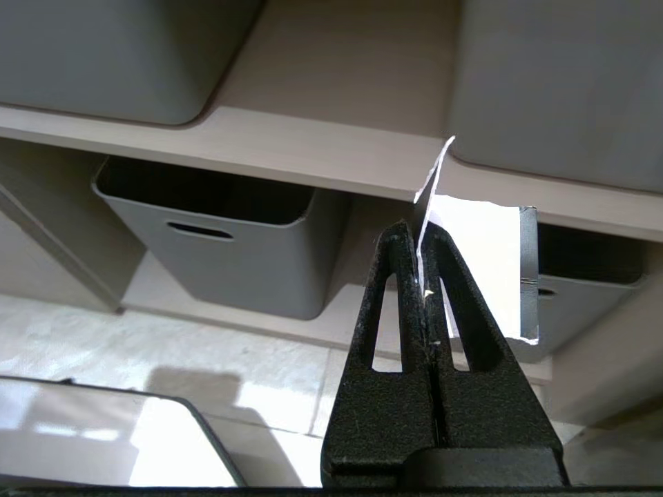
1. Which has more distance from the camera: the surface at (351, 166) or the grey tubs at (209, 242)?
It's the grey tubs at (209, 242).
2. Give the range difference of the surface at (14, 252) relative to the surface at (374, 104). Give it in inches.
9 inches more distance.
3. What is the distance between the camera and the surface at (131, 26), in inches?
13 inches.
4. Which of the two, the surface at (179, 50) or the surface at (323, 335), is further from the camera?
I think the surface at (323, 335).
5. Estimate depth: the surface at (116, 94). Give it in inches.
Maybe 16 inches.
